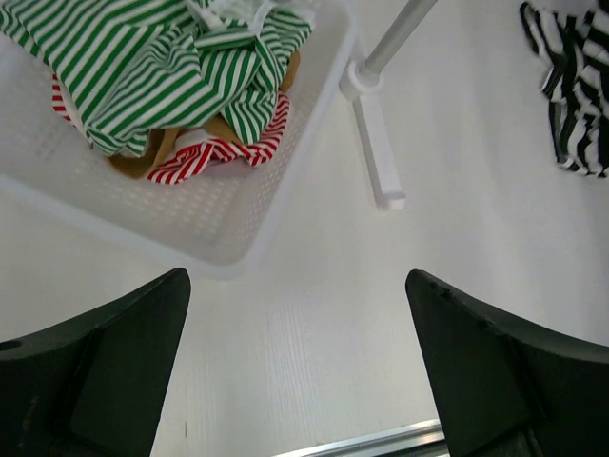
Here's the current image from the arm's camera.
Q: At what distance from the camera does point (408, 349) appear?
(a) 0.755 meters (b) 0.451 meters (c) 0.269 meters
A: b
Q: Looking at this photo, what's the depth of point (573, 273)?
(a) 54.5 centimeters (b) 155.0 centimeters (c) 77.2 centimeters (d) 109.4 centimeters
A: a
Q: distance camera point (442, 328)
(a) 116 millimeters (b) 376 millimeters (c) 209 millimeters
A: a
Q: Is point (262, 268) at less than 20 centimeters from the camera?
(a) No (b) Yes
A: a
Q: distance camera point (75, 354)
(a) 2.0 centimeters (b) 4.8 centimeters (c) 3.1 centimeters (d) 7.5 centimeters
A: d
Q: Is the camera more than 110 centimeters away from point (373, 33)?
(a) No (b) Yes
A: a
